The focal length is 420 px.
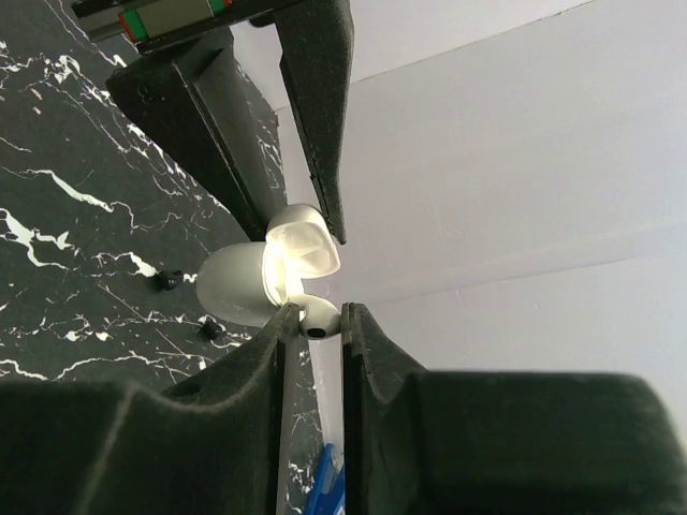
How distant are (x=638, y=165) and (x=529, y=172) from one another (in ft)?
0.477

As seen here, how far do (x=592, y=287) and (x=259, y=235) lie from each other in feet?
1.863

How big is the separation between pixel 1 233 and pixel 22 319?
0.045 metres

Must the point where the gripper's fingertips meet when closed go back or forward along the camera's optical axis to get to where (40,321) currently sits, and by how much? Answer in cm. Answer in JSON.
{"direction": "forward", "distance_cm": 7.4}

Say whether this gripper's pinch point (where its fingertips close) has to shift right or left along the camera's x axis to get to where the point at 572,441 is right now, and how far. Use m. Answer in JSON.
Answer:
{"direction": "right", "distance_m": 0.025}

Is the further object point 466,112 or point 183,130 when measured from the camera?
point 466,112

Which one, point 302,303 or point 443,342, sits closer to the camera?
point 302,303

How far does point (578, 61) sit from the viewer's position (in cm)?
65.5

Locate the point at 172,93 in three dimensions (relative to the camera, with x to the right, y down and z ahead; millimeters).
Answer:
(-50, -49, 122)

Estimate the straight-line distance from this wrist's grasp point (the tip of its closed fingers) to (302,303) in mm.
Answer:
7

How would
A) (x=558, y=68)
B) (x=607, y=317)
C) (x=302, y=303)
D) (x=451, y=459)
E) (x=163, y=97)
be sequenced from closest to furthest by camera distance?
(x=451, y=459) → (x=163, y=97) → (x=302, y=303) → (x=607, y=317) → (x=558, y=68)

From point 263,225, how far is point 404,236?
53.4 cm

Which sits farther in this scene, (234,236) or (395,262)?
(395,262)

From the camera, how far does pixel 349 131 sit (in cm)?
74.0

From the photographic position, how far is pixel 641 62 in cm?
62.9

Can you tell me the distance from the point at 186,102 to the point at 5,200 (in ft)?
0.544

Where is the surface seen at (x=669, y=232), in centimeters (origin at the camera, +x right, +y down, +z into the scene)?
(44.4, -4.0, 57.0)

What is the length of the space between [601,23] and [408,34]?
11.92 inches

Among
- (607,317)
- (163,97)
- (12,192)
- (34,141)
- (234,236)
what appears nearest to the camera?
(163,97)

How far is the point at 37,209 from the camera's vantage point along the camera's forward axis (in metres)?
0.238

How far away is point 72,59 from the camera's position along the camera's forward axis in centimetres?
29.5

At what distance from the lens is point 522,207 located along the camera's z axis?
24.78 inches

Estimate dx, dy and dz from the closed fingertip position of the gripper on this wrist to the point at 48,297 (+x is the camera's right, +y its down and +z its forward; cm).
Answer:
(-15.6, 0.3, 8.3)

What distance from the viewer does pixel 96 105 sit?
307mm

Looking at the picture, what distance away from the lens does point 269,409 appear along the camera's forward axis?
82mm

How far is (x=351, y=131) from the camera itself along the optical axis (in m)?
0.740

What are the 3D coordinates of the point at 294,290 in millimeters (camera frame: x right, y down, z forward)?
(-19, 11, 159)
